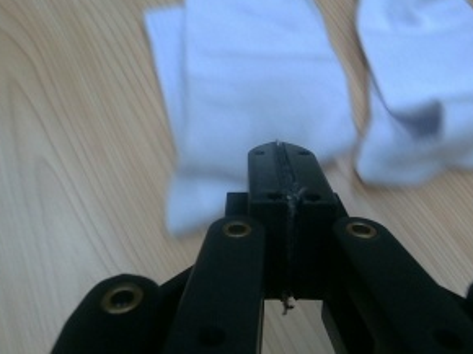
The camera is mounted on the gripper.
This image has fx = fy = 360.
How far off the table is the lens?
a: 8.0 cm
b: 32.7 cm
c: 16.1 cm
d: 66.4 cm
c
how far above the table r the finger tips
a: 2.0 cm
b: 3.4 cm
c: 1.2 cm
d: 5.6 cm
d
